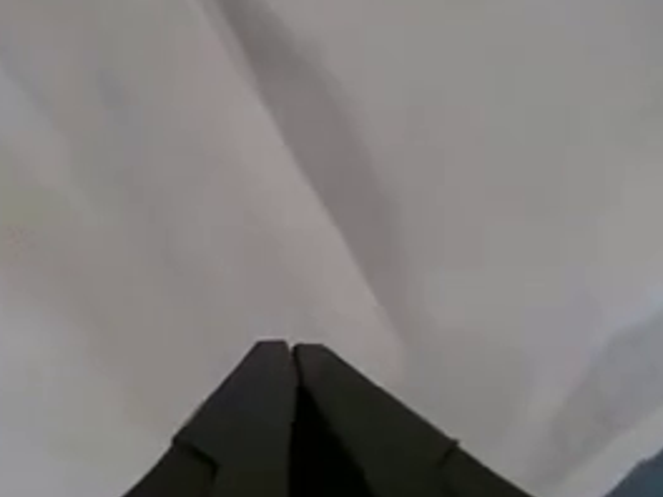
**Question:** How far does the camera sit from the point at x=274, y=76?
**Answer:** 15.0 cm

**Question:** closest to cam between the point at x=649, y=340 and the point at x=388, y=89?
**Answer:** the point at x=388, y=89

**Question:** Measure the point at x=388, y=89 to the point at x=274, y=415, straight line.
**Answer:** 9.0 cm

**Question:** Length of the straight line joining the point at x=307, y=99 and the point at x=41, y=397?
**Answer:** 8.7 cm

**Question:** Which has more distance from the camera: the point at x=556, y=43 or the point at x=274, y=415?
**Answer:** the point at x=556, y=43

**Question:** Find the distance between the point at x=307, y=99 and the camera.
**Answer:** 15.4 cm

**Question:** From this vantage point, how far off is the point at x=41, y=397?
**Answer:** 17.2 cm

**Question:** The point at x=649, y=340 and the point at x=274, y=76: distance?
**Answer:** 10.5 cm

